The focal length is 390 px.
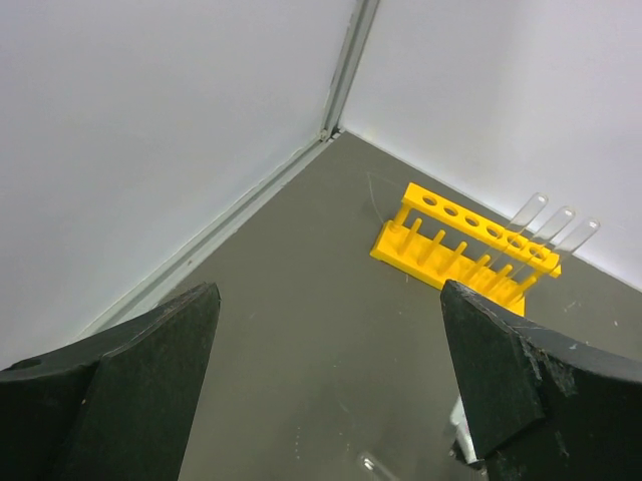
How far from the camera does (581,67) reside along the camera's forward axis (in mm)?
577

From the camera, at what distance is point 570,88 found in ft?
1.96

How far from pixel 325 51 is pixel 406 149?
0.826ft

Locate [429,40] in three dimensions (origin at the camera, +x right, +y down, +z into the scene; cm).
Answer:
(17.3, -33.5, 64.8)

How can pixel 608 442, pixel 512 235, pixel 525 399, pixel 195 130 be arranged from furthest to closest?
pixel 512 235 → pixel 195 130 → pixel 525 399 → pixel 608 442

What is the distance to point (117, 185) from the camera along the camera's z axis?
363mm

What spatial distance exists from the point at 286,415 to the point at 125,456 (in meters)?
0.33

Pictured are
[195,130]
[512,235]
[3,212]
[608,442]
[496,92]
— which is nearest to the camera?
[608,442]

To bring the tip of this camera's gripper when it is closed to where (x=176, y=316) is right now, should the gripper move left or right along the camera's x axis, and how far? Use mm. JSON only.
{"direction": "left", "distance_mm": 43}

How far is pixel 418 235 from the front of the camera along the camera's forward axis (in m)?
0.59

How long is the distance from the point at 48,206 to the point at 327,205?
0.38 metres

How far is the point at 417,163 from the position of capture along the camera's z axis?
0.78 meters

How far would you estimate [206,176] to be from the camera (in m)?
0.50

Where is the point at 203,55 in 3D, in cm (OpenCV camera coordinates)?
(-11.9, -17.9, 37.6)

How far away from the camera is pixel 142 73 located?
1.056ft

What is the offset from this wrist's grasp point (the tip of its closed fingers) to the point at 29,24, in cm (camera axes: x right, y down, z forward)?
(-17.6, -14.7, 8.0)

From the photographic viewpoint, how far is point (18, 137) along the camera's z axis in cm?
25.8

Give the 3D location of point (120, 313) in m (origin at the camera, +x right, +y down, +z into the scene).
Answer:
(-0.233, 0.082, 0.441)

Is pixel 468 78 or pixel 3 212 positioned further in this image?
pixel 468 78

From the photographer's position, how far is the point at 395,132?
0.76 metres

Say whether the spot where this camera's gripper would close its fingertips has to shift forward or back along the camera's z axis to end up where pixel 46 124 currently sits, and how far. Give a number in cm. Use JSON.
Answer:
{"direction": "forward", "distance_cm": 12.1}

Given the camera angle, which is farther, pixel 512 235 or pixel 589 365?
pixel 512 235

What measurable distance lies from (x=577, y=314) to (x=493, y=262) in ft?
0.64

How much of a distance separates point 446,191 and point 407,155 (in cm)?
11.1

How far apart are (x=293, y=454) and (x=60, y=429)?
0.35 meters

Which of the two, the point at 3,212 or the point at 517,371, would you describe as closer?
the point at 517,371

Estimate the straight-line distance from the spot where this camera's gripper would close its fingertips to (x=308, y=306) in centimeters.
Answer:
33.7
